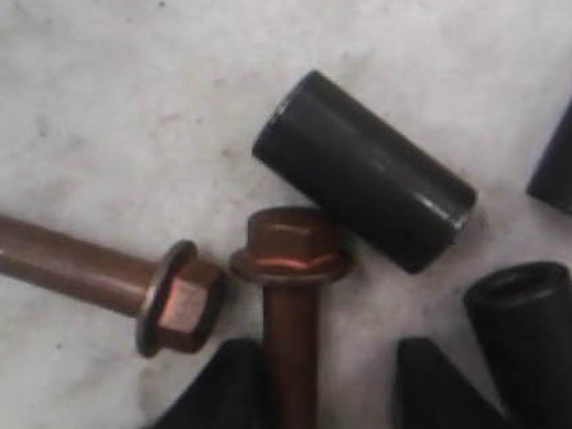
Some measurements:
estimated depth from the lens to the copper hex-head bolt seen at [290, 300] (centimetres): 10.2
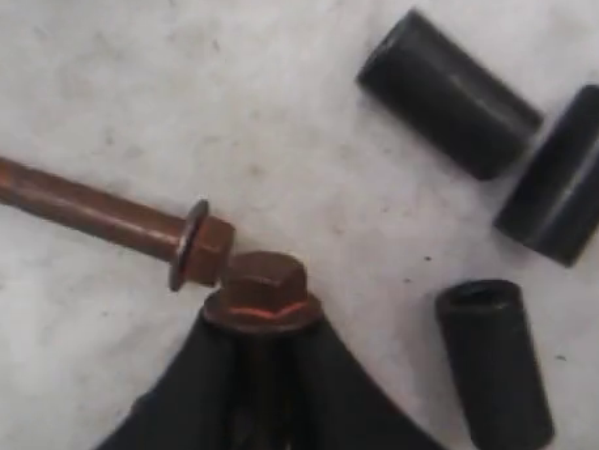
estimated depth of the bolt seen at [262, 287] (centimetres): 10.2
